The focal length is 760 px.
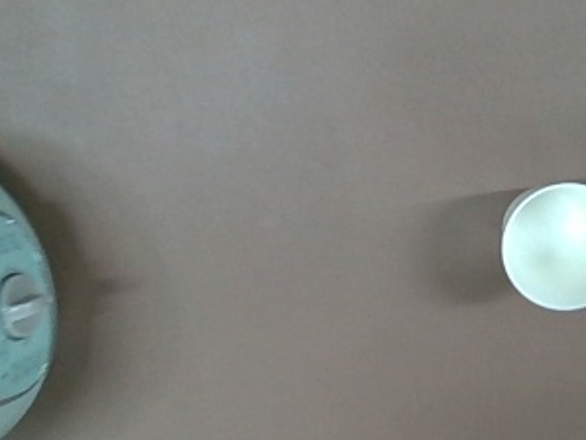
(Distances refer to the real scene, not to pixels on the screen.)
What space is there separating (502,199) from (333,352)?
165 millimetres

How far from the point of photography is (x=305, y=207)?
542 mm

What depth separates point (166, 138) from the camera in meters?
0.549

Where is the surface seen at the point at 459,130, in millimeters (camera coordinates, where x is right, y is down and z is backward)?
(115, -62, -518)

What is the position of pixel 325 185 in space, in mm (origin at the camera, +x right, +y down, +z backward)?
(24, -24, -537)

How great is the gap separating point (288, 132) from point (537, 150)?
0.568ft

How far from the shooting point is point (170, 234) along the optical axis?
55.9 cm

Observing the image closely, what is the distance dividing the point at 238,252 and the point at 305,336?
0.255ft

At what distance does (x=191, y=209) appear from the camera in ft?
1.818

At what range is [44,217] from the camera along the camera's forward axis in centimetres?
57.1

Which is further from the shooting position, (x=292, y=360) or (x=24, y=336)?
(x=292, y=360)

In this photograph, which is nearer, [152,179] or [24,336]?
[24,336]

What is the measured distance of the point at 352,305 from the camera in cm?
54.7

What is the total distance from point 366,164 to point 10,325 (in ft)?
0.811

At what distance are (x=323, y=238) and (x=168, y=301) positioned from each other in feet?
0.402

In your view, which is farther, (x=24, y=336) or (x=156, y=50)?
(x=156, y=50)

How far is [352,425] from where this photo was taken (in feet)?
1.838

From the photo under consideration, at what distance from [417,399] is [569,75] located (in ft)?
0.836

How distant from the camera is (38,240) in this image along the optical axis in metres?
0.574

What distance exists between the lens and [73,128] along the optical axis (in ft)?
1.830

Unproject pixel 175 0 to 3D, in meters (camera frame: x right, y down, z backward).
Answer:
(-0.077, -0.147, -0.534)
